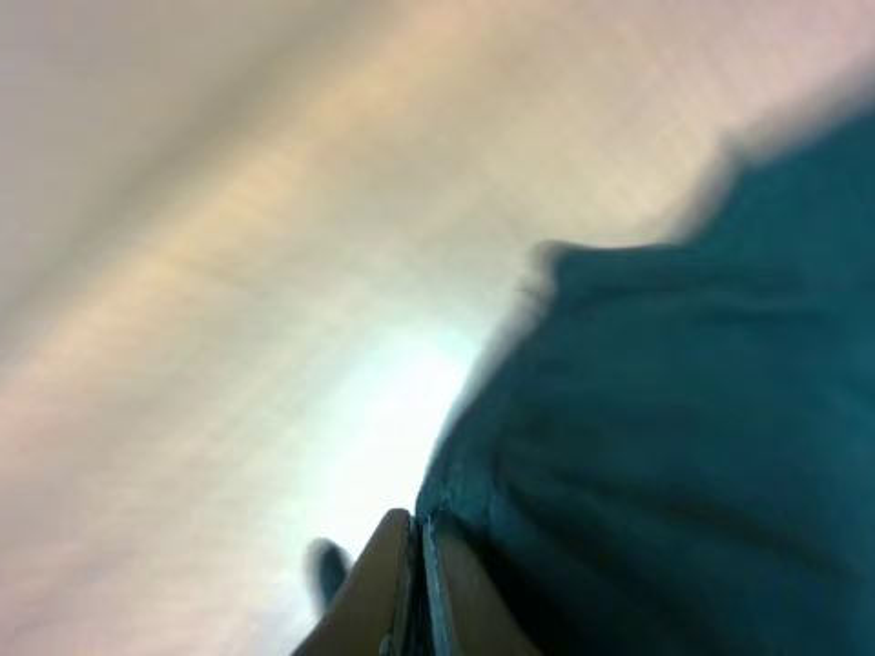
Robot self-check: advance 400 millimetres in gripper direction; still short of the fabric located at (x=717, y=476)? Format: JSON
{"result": false}
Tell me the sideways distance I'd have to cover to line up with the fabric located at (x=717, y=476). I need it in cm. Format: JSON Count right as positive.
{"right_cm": 14.0}
